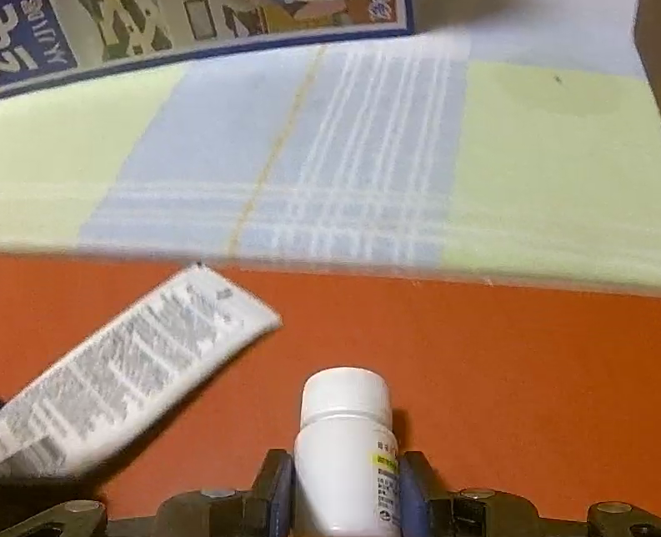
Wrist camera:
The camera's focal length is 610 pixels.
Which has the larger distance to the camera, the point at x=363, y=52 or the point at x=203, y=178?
the point at x=363, y=52
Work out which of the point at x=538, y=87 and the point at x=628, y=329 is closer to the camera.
the point at x=628, y=329
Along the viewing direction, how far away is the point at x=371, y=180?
~24.2 centimetres
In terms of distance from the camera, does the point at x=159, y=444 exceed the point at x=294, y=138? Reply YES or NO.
NO
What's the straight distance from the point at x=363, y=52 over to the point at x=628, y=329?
~19.1 centimetres
